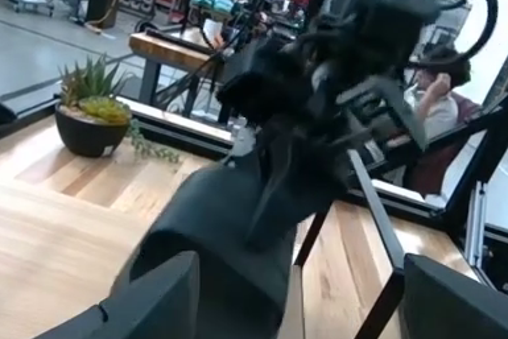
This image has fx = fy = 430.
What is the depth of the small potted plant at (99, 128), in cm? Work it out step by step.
Actual size ≈ 10.3 cm
Edges: (69, 149), (129, 109)
Size in the image = √((129 − 69)² + (149 − 109)²) = 72 px
Depth = focal length × actual size / size in the image = 430 × 10.3 / 72 = 61.5 cm
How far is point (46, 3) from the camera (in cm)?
470.9
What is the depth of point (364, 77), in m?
0.32
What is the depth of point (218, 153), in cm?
76.8
